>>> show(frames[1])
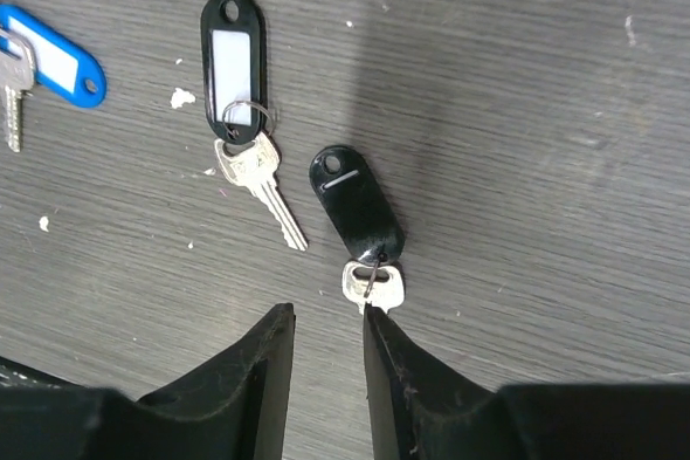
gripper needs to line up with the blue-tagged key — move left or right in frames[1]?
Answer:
left
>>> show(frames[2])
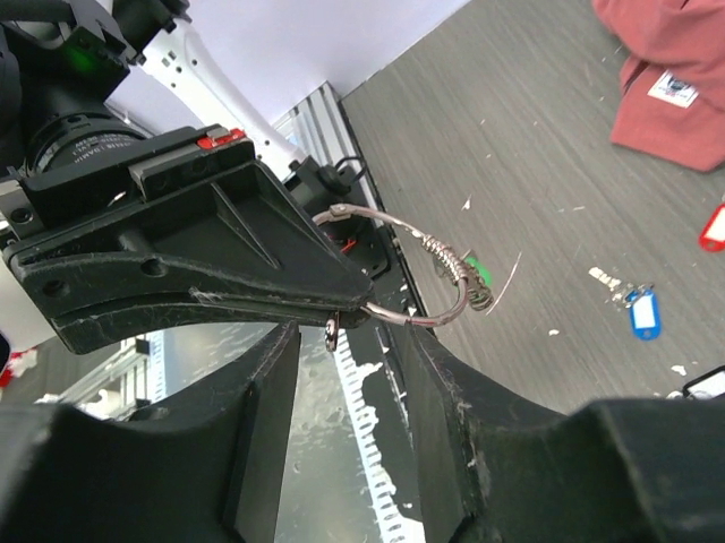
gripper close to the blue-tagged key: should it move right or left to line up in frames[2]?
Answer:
right
